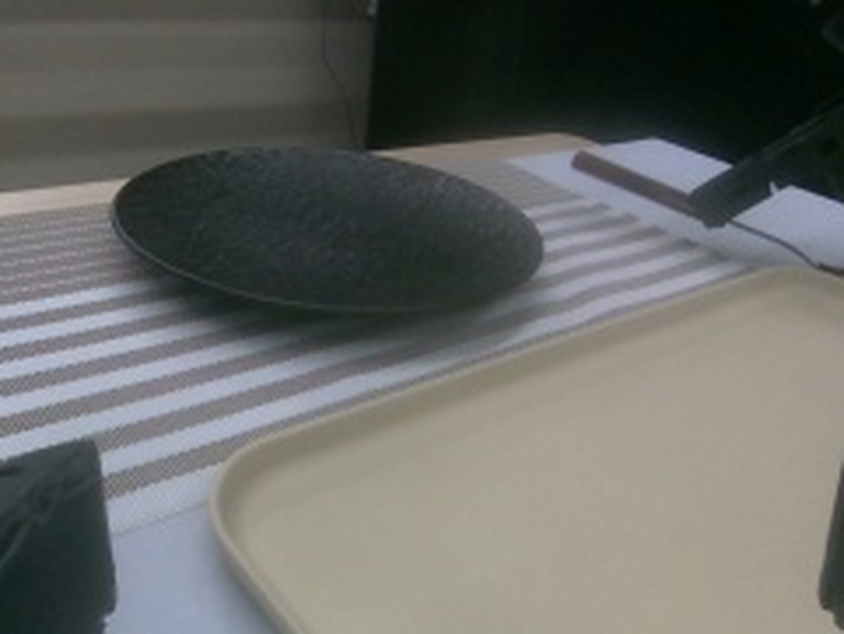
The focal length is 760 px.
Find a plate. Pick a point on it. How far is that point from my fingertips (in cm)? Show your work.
Where the fingertips would meet: pixel (454, 471), depth ≈ 11.4 cm
Plate: pixel (313, 229), depth ≈ 39.6 cm
Forward = object depth - fingertip depth = 39.6 - 11.4 = 28.2 cm
Right of the fingertips ≈ -4.9 cm
Down from the fingertips ≈ -10.7 cm
Total distance = √(forward² + right² + down²) = √(28.2² + (-4.9)² + (-10.7)²) = 30.6 cm
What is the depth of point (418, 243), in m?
0.396
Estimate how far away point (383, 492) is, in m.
0.241
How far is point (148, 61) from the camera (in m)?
1.476
